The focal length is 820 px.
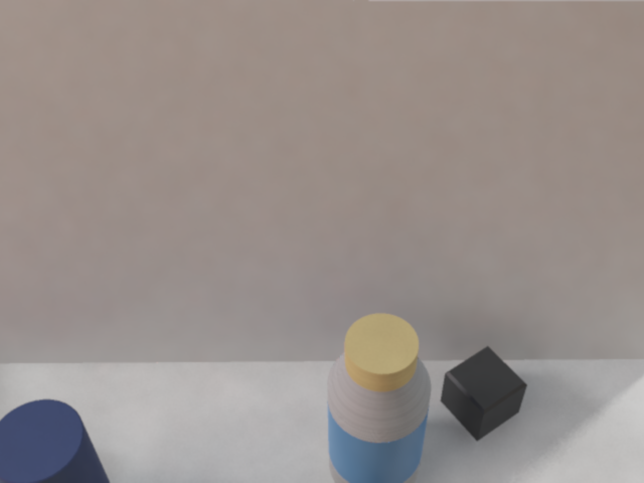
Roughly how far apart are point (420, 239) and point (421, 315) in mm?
57

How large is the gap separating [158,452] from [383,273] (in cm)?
14.4

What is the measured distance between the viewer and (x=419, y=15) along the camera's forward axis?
0.287 metres

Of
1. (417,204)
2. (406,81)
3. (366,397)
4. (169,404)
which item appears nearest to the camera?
(406,81)

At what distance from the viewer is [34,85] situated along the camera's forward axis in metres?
0.312

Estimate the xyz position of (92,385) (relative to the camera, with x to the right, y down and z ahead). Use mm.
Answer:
(-122, 76, 438)

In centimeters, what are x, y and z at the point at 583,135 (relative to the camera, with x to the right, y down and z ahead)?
(10.5, -4.3, 32.6)

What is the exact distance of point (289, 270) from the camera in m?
0.390

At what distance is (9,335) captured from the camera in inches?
16.93

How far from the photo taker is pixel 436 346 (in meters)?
0.435

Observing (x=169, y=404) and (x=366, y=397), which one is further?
(x=169, y=404)

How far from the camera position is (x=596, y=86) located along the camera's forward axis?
12.15 inches

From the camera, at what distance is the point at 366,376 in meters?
0.325

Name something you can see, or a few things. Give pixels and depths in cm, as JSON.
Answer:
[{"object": "cube", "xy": [482, 392], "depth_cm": 39.7}, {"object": "bottle", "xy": [377, 404], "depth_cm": 33.4}]

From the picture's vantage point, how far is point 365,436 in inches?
13.54

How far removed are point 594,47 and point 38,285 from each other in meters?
0.273

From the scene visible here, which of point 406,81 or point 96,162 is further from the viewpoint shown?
point 96,162

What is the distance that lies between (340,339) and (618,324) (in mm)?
145
